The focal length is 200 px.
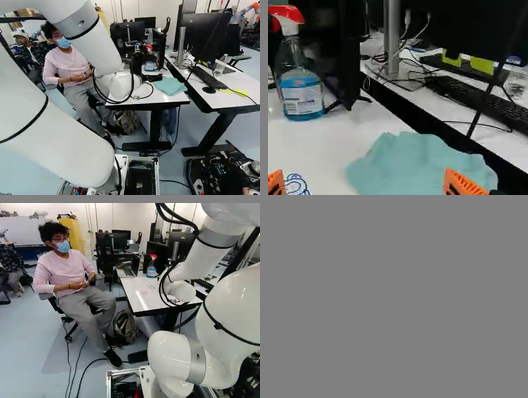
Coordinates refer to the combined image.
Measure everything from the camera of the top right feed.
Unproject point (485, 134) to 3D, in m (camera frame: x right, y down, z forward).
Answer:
(0.209, 0.093, 0.529)

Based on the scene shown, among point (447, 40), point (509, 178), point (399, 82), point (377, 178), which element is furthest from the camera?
point (399, 82)

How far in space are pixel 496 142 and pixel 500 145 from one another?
1.3 cm

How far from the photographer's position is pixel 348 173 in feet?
1.141

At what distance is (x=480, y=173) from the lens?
38.1cm

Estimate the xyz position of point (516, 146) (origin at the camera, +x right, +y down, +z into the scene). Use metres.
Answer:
(0.265, 0.114, 0.498)

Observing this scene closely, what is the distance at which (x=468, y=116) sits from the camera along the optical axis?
23.67 inches

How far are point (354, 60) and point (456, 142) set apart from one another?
317 millimetres

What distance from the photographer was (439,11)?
26.84 inches

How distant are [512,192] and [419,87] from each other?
42.1cm

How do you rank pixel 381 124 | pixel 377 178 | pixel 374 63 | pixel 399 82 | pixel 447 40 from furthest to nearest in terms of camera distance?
pixel 374 63, pixel 399 82, pixel 447 40, pixel 381 124, pixel 377 178

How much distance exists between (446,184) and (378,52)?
929 mm

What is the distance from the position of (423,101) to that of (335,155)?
34.4cm

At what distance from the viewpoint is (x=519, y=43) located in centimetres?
56.0

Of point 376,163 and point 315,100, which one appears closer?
point 376,163

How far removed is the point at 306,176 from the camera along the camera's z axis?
34.8cm

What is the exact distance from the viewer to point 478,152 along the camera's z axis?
0.489 meters

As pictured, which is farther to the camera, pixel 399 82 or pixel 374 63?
pixel 374 63

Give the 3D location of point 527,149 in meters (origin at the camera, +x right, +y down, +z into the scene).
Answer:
(0.284, 0.119, 0.490)

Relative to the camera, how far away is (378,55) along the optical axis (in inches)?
39.54

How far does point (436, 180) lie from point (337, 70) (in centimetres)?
34.0

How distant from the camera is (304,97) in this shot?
0.488 meters

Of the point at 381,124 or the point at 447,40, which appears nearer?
the point at 381,124
